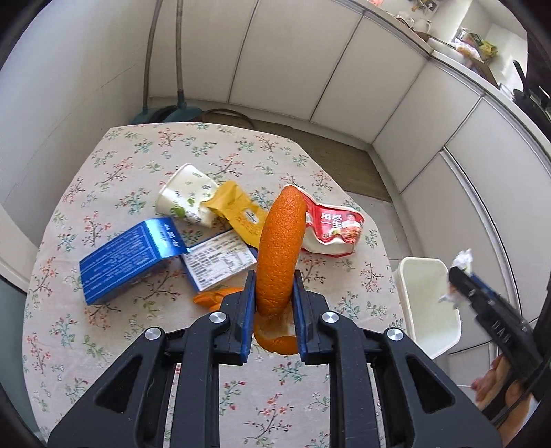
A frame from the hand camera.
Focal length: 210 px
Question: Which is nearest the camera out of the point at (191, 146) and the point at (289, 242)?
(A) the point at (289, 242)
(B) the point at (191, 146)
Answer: A

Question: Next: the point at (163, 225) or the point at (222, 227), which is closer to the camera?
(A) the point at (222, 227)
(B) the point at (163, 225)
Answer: B

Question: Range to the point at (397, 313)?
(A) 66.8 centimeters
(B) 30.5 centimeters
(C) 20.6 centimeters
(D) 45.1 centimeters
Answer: B

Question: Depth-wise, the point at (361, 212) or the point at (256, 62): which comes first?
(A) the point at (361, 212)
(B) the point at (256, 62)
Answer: A

